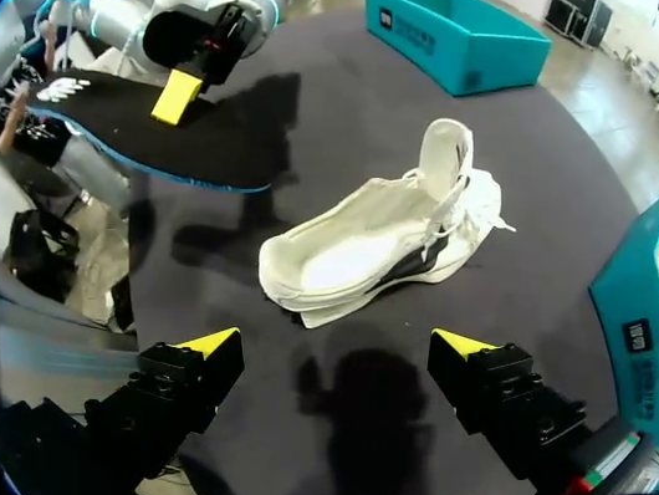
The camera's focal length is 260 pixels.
**Question:** In this picture, how far from the camera is the surface at x=285, y=255?
A) 2.4 inches B) 8.8 inches C) 4.6 inches D) 1.2 inches
**Answer:** B)

**Question:** Which one is farther, camera-wise: the surface at x=378, y=460 or the surface at x=363, y=96?
A) the surface at x=378, y=460 B) the surface at x=363, y=96
**Answer:** B)

**Question:** In this picture, how far from the camera is the surface at x=269, y=74?
A) 10.2 inches B) 18.8 inches
**Answer:** B)

